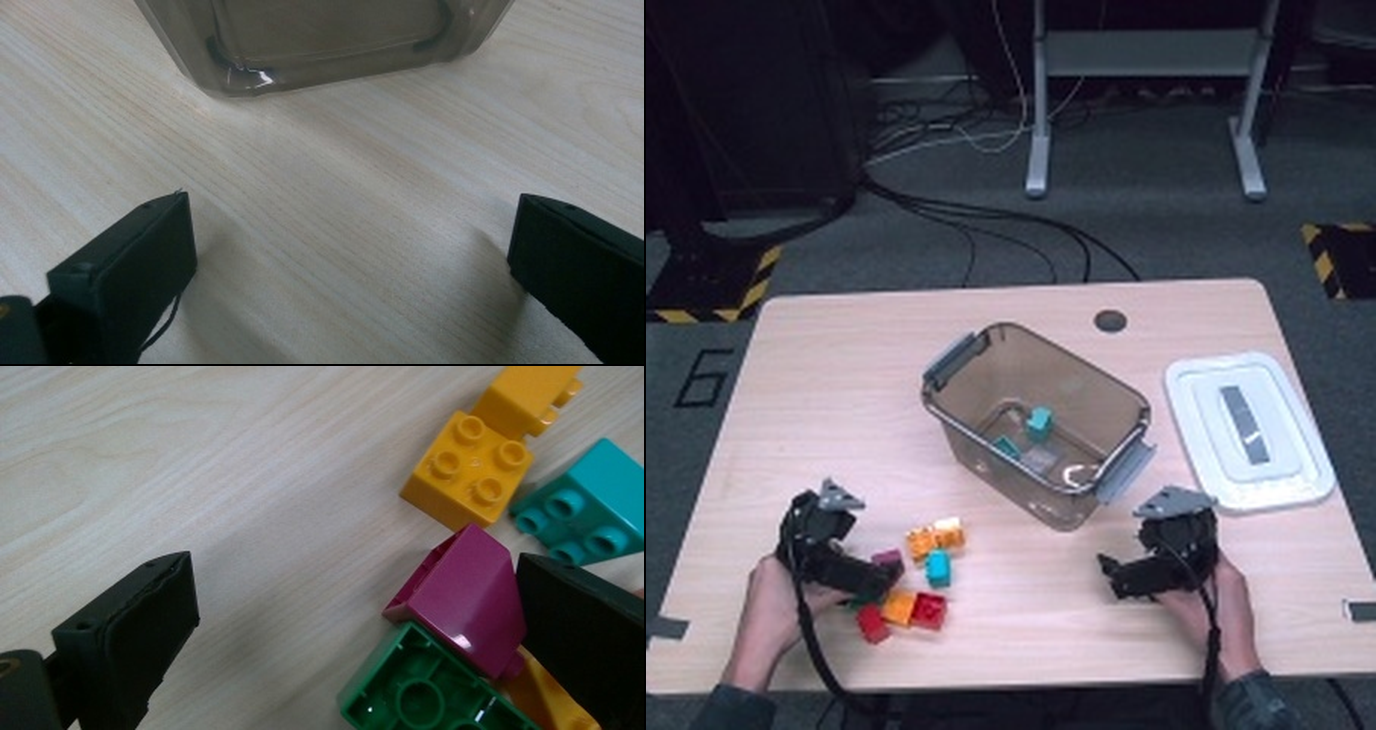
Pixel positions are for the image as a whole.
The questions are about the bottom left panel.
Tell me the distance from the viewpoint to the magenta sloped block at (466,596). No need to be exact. 8cm
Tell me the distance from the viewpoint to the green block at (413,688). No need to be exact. 8cm
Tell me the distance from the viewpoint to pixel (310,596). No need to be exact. 12cm
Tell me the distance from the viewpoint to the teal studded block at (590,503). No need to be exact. 10cm
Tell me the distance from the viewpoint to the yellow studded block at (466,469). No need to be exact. 11cm
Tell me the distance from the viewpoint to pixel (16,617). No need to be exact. 11cm
